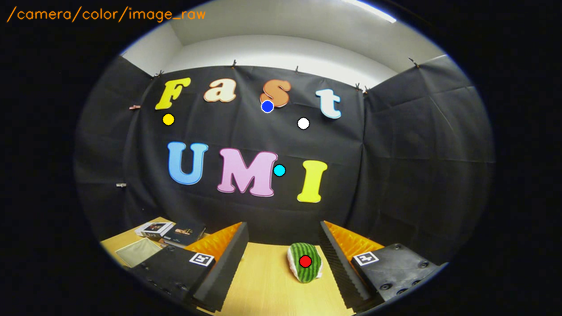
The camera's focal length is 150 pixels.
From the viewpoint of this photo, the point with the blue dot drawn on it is 95.0 centimetres away.
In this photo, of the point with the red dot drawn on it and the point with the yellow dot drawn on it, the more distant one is the point with the yellow dot drawn on it.
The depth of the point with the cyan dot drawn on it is 90.9 centimetres.
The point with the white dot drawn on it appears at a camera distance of 96.3 centimetres.
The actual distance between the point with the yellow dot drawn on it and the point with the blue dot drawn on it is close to 78.7 centimetres.
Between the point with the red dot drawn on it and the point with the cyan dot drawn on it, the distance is 61.5 centimetres.
